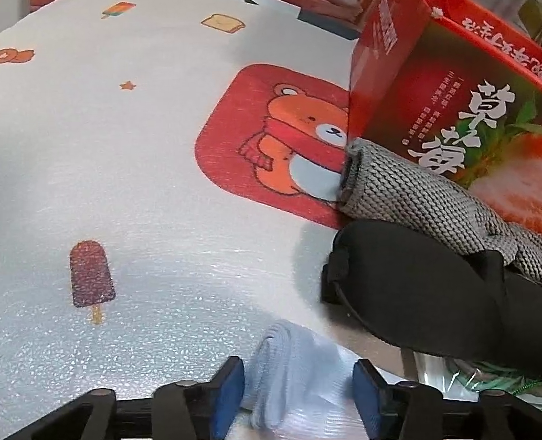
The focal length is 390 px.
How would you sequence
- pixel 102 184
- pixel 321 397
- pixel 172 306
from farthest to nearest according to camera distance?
pixel 102 184
pixel 172 306
pixel 321 397

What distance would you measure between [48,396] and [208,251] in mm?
105

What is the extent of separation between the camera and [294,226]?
226 millimetres

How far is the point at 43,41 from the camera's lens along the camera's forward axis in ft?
0.94

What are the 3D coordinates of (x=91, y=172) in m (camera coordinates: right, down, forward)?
(-0.103, -0.030, 0.209)

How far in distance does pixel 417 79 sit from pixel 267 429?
204 millimetres

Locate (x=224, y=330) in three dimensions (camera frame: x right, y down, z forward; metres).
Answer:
(-0.022, 0.049, 0.173)

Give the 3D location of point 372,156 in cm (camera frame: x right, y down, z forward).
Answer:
(5.7, -3.7, 21.6)

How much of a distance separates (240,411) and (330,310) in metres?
0.07

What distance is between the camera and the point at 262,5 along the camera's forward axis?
0.46 m

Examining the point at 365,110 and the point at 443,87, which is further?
the point at 365,110

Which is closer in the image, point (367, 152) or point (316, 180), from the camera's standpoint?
point (367, 152)

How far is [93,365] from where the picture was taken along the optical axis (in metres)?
0.14

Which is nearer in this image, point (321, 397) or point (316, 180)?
point (321, 397)

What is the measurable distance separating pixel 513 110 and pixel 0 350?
0.31 meters

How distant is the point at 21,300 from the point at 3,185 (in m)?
0.08

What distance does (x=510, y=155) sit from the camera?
0.23m

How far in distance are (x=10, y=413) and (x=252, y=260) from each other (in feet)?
0.46

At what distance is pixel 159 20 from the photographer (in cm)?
35.3

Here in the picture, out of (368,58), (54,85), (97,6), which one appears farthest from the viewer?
(97,6)

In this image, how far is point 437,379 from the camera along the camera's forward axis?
0.580 feet

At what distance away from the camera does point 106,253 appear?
181 mm

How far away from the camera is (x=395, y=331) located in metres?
0.17
